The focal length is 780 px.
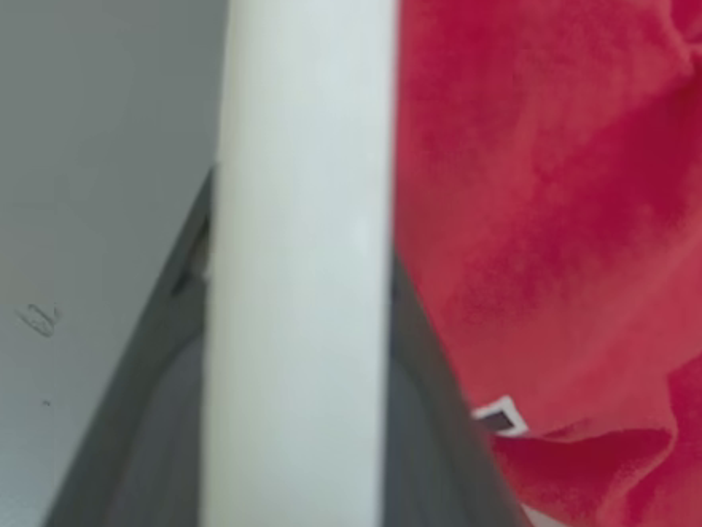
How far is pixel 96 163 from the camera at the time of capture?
0.640 ft

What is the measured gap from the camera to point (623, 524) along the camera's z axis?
7.13 inches

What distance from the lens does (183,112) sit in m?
0.201

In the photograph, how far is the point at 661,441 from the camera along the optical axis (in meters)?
0.167

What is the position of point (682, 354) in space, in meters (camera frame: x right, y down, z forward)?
(0.058, 0.015, 0.149)

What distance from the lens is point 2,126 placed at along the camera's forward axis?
0.606 ft

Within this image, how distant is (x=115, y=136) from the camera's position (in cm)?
19.5

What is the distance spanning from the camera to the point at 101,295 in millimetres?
202

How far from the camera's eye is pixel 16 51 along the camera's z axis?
0.182 meters

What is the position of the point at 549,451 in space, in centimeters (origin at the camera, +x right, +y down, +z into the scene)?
(4.1, 3.9, 17.6)

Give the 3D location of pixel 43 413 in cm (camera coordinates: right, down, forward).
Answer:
(-7.9, 3.9, 20.2)

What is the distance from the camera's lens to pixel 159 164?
20.1 centimetres
